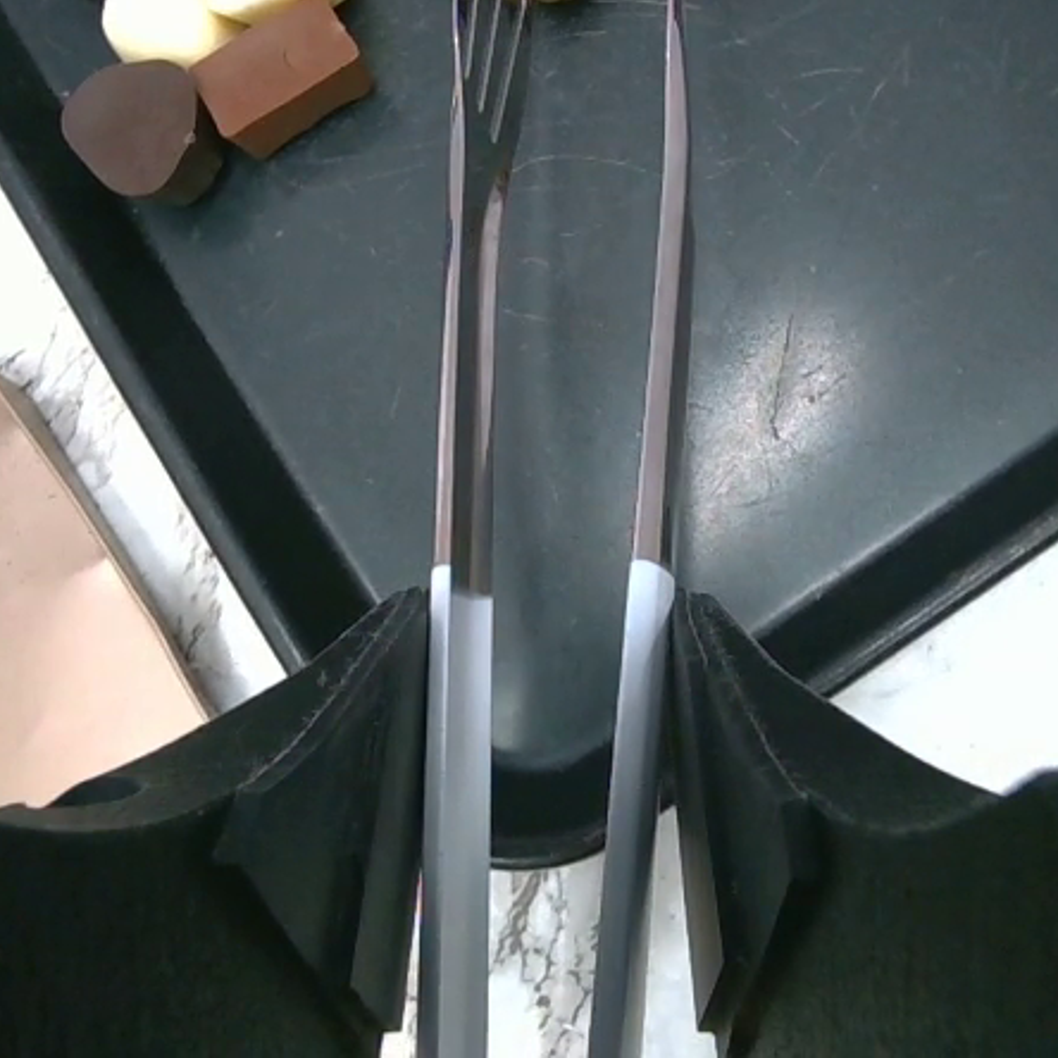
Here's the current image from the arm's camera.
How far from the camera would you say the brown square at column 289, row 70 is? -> About 209 mm.
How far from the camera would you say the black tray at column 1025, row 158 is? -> About 201 mm.
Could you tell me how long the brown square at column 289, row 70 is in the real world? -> About 36 mm.
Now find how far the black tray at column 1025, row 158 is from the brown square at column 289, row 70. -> About 164 mm.
